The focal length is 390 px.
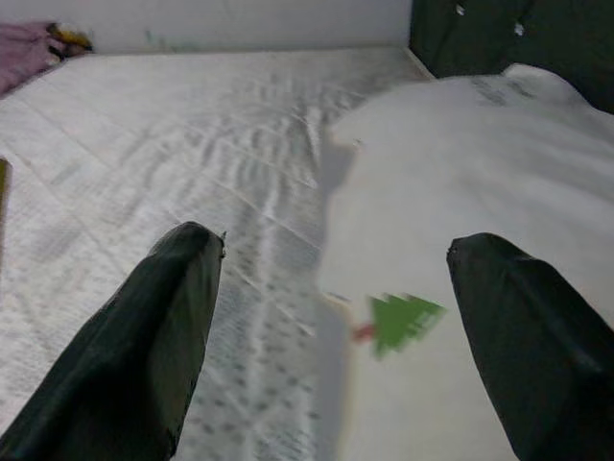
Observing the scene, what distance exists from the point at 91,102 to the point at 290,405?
90.9 cm

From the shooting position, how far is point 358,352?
0.786 ft

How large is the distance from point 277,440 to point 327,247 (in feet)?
0.519

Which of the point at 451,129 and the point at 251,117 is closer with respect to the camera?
the point at 451,129

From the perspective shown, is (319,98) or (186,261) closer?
(186,261)

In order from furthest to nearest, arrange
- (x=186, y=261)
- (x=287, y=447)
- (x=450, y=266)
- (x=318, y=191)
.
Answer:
(x=318, y=191) > (x=287, y=447) > (x=450, y=266) > (x=186, y=261)

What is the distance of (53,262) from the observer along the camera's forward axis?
48.0 cm

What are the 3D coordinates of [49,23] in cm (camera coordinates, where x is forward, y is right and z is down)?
(126.3, -81.9, -65.1)

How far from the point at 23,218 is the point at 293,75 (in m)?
0.739

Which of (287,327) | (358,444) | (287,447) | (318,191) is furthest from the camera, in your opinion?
(318,191)

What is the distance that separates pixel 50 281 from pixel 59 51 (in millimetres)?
1123

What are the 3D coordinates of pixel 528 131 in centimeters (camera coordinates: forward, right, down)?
(31.4, 17.9, -7.7)

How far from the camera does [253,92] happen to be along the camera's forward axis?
3.142 feet

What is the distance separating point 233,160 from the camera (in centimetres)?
68.4

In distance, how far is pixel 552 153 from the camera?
0.284 m

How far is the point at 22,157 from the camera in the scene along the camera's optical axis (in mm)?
716

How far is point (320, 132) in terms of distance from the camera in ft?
2.532

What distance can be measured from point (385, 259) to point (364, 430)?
0.107 meters

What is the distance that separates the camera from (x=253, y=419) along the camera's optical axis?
1.043ft

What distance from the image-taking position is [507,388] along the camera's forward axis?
3.05 inches

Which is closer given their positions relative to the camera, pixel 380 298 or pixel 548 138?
pixel 380 298

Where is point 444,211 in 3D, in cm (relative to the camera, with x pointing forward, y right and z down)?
(26.6, 9.4, -1.0)

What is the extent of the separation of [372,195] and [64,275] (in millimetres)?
373
